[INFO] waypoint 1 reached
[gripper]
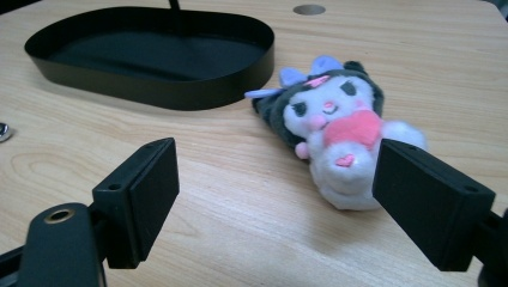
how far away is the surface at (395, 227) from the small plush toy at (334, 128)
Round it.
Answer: approx. 7 cm
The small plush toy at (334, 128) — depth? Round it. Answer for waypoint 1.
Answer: approx. 14 cm
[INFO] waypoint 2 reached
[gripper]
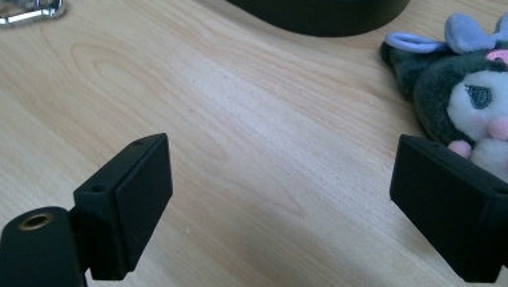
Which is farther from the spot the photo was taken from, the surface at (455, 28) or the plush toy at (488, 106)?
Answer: the surface at (455, 28)
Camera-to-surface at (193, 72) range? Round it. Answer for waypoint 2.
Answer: approx. 18 cm
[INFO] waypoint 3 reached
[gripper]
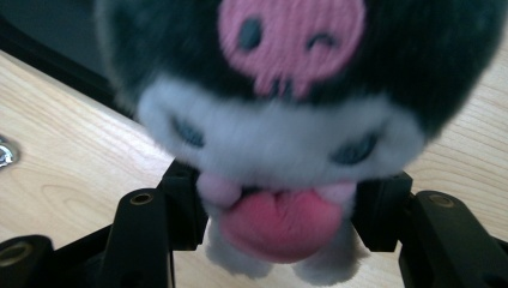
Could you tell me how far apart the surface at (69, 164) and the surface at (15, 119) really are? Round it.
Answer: approx. 6 cm
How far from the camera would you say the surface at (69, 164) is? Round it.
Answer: approx. 20 cm
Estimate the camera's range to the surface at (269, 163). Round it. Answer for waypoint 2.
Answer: approx. 15 cm
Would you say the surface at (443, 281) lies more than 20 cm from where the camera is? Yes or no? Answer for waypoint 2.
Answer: no
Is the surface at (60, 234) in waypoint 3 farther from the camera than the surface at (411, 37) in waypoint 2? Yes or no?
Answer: yes
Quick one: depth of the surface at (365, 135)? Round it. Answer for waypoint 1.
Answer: approx. 13 cm
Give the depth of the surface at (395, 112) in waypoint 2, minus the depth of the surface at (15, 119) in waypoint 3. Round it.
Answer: -3 cm
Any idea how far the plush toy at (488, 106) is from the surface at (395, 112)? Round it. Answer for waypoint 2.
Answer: approx. 5 cm
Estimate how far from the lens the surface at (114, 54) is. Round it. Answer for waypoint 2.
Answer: approx. 18 cm
